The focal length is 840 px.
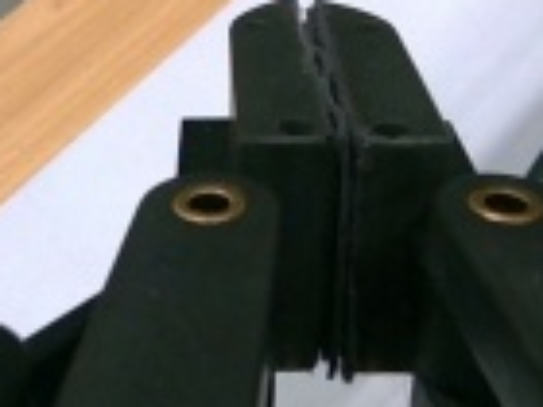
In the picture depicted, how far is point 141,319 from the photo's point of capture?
0.211 feet

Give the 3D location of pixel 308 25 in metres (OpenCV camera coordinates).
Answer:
(0.005, -0.024, 0.112)

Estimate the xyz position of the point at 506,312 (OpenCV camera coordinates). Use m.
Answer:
(0.018, 0.008, 0.066)

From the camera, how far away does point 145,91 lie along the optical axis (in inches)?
10.73

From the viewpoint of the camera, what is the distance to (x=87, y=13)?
1.084 ft

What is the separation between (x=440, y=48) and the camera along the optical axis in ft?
0.82

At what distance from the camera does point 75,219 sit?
0.25 metres

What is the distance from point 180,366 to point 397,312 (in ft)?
0.12

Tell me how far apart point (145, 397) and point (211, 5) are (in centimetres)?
27.1

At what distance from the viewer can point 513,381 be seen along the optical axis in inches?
2.55

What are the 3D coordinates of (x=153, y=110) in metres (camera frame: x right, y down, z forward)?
(-0.038, -0.030, 0.268)

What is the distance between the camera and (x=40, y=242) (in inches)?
9.97

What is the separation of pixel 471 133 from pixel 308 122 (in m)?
0.15

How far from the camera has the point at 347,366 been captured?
3.61 inches

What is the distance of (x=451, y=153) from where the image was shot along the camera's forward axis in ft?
0.28
